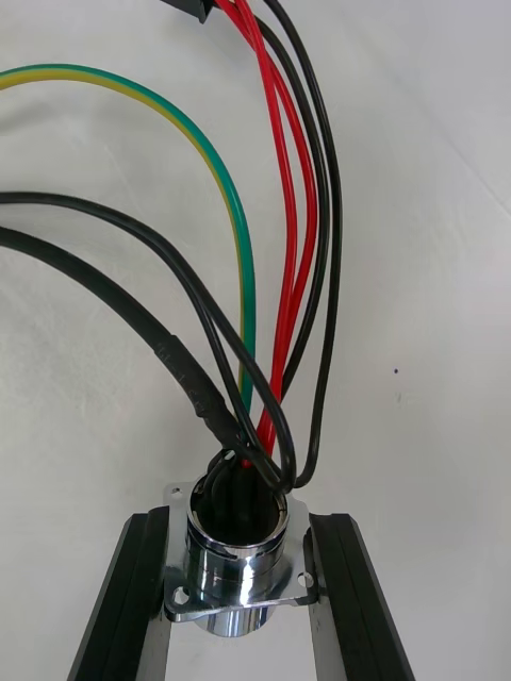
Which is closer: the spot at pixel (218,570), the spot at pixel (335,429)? The spot at pixel (218,570).
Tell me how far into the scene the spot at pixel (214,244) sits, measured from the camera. 5.3 inches.
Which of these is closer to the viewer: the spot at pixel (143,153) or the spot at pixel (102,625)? The spot at pixel (102,625).
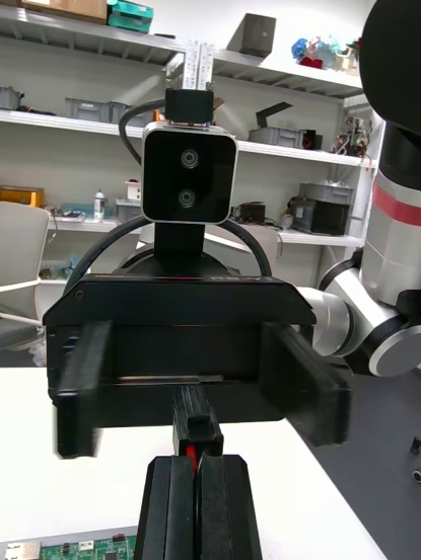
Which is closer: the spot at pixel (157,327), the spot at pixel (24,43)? The spot at pixel (157,327).
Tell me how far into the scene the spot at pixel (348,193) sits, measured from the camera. 118.6 inches.
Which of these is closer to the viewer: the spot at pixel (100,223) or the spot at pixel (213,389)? The spot at pixel (213,389).
